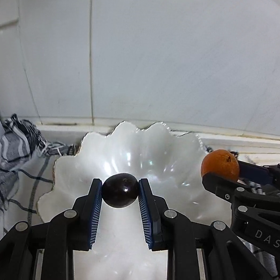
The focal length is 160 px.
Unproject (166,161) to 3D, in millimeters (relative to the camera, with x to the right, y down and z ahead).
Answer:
(47, 37, 285)

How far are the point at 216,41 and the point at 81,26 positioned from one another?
0.633 feet

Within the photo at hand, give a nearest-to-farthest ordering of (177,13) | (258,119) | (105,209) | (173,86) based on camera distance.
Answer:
(177,13), (105,209), (173,86), (258,119)

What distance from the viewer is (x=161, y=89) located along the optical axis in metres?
0.25

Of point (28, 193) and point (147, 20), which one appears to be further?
point (28, 193)

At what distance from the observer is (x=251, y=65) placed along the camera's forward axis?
0.22 meters

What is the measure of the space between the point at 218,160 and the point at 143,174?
14.4cm

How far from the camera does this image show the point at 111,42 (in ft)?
0.63

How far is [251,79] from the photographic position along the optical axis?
24.1 cm

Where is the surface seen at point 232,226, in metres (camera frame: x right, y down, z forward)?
(0.064, 0.057, 0.086)

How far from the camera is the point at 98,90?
0.24 m

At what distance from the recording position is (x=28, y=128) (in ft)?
0.81

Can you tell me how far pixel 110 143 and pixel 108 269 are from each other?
0.18 m

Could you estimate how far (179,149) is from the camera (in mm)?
283

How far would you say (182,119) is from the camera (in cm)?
30.2

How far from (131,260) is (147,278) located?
0.03 metres

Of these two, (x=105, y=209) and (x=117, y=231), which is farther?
(x=105, y=209)

